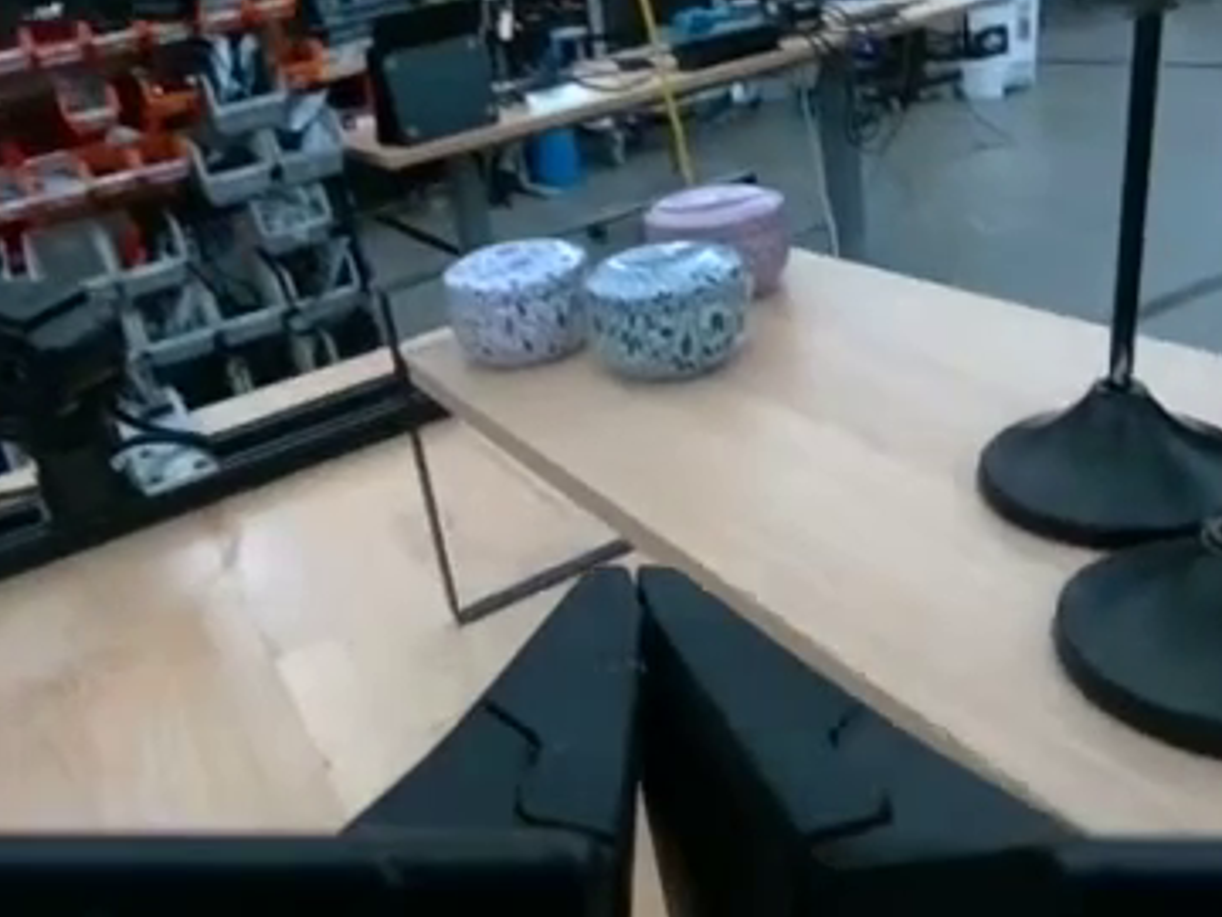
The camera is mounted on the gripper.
[request] Give the depth of the round patterned blue-and-white tin near (667, 290) relative to the camera. (Unit: centimeters)
[reply] ~39.9 centimetres.
[request] Would a ruler show the round patterned blue-and-white tin near (667, 290) as wider than 10 centimetres?
[reply] No.
